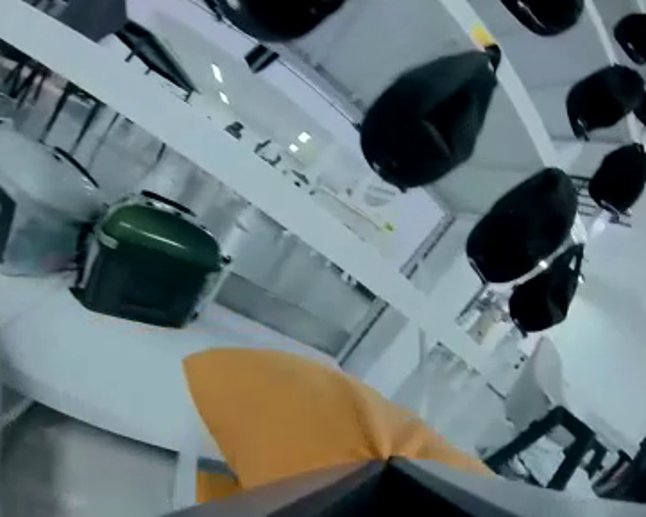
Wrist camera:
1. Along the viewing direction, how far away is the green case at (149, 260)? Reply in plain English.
Seen from the camera, the green case at (149, 260) lies at a depth of 58.0 cm.
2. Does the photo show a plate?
nope
